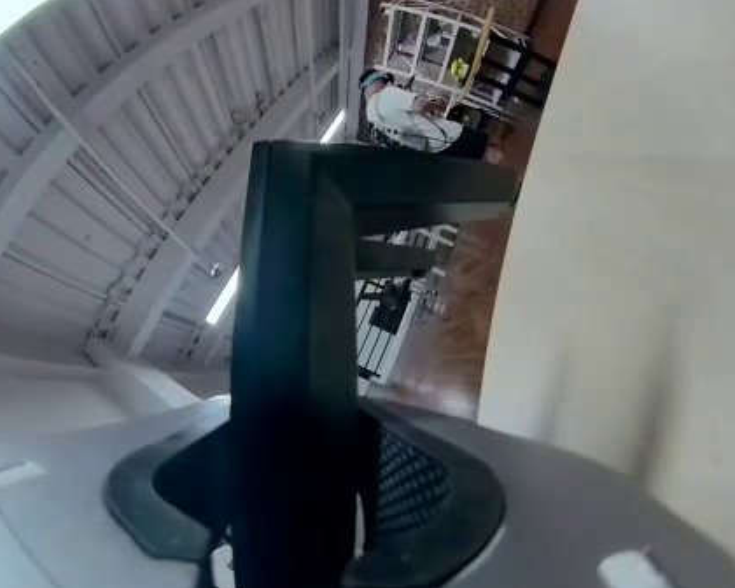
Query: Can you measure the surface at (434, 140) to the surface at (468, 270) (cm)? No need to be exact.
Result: 144 cm
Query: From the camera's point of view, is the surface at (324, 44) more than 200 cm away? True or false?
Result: true
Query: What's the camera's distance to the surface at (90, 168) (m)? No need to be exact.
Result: 1.03 m
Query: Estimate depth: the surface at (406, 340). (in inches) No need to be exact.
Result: 159 in
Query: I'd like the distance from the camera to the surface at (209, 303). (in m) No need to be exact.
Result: 3.47 m
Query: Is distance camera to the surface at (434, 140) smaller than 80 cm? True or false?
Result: false
